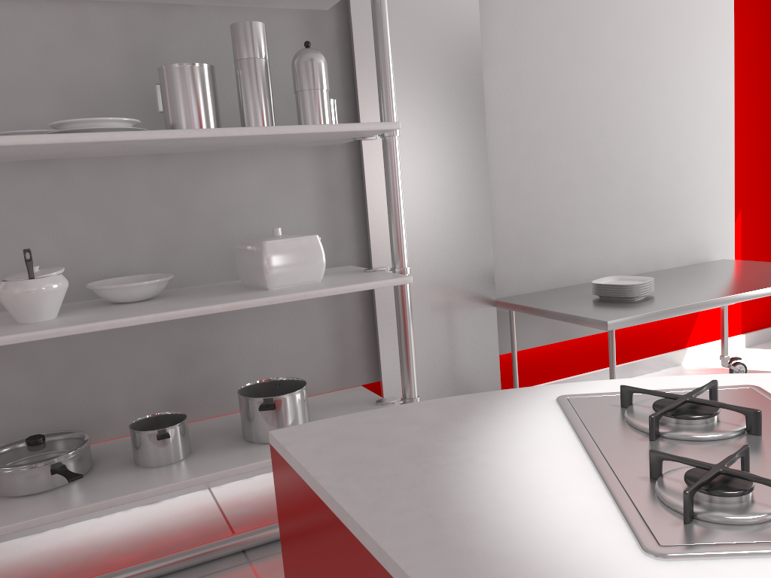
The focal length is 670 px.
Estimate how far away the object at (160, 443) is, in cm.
218.0
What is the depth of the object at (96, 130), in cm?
191.8
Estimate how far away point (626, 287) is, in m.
2.841
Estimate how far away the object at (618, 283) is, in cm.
285.0
